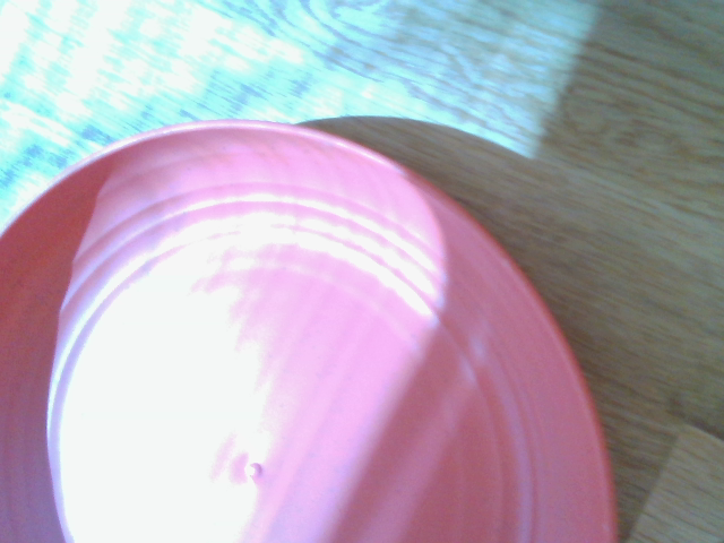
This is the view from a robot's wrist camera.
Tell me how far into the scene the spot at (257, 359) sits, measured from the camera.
21.1 centimeters
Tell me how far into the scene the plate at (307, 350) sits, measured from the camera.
20.7 centimeters
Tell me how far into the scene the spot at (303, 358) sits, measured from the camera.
20.7 centimeters
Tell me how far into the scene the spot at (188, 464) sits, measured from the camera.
21.8 centimeters
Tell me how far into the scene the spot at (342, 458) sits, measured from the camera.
20.4 centimeters
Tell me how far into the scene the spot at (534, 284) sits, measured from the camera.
19.2 centimeters
